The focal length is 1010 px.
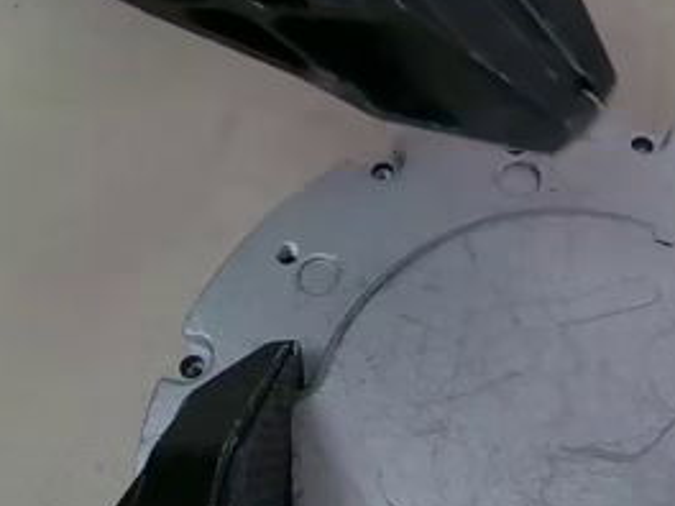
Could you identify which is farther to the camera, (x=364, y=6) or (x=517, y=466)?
(x=517, y=466)

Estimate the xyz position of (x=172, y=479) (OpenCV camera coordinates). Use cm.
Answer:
(-1.3, 1.7, 8.0)

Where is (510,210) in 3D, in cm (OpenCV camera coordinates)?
(1.9, -0.5, 11.0)

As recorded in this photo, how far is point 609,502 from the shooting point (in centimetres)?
9.3

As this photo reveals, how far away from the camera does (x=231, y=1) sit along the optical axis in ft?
0.275

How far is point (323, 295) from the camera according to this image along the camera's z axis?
0.360 feet

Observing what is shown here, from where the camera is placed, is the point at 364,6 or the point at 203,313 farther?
the point at 203,313

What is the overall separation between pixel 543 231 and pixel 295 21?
0.039 m

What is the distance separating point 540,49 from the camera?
7.7 centimetres

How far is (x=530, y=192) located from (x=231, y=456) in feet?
0.155

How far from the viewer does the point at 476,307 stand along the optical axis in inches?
4.08

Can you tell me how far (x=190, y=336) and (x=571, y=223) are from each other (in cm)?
4.2

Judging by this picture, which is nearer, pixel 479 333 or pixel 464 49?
pixel 464 49

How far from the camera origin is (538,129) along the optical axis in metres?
0.081

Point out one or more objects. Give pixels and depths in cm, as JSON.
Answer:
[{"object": "lid", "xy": [571, 489], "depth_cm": 9.3}]

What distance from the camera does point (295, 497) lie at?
98mm

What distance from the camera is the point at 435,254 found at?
0.352 ft
